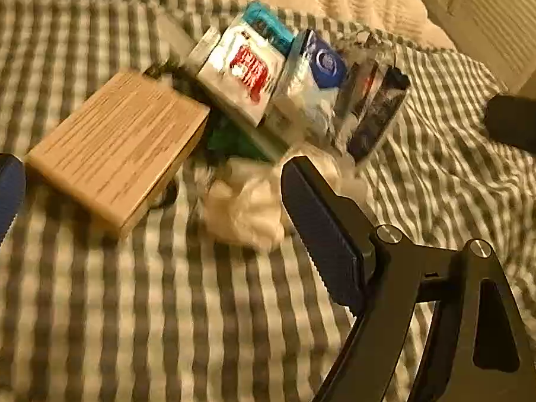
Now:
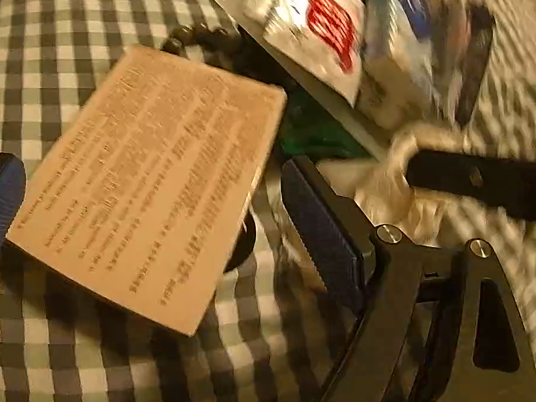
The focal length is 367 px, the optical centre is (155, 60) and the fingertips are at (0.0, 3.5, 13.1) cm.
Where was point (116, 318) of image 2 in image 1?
[83, 220]
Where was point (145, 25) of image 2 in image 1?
[137, 56]
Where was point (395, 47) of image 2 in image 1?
[292, 90]
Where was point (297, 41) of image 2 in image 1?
[220, 79]
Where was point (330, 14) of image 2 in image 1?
[250, 64]
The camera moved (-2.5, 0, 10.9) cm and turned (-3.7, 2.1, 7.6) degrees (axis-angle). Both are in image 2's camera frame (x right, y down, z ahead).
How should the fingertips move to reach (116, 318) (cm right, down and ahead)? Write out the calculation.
Match in image 1: (83, 220)
Lens distortion: too large to triangulate
Depth ≈ 12.3 cm
Right of the camera ≈ -1.6 cm
Down from the camera ≈ 10.6 cm
From the fingertips = (right, down, depth) − fingertips = (-1.6, 10.6, 12.3) − (0.0, 3.5, 13.1) = (-1.6, 7.1, -0.8) cm
If I closed now, would that point be between the fingertips? no
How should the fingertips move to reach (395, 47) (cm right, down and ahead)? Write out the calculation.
Match in image 1: (292, 90)
Lens distortion: too large to triangulate
Depth ≈ 14.9 cm
Right of the camera ≈ 11.5 cm
Down from the camera ≈ -0.7 cm
From the fingertips = (right, down, depth) − fingertips = (11.5, -0.7, 14.9) − (0.0, 3.5, 13.1) = (11.5, -4.2, 1.8) cm
If I closed now, would that point be between the fingertips? no
